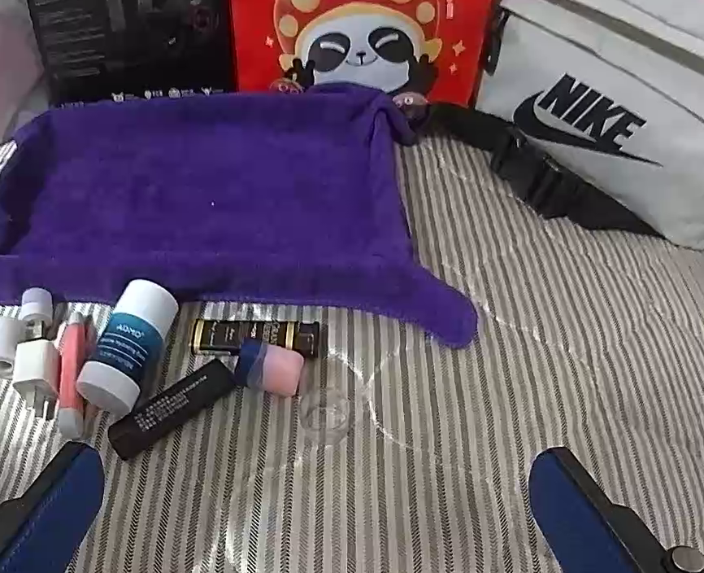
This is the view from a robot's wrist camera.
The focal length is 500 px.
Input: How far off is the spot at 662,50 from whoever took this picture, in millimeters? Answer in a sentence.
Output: The camera is separated from the spot at 662,50 by 310 millimeters.
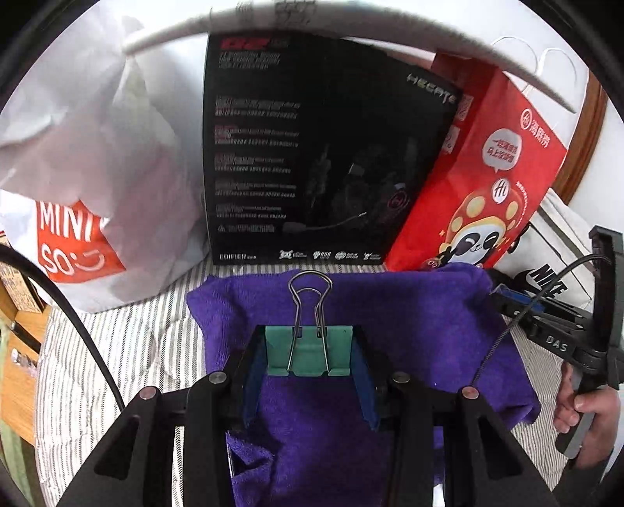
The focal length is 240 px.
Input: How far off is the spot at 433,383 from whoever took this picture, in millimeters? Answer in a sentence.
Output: The camera is separated from the spot at 433,383 by 201 millimeters.
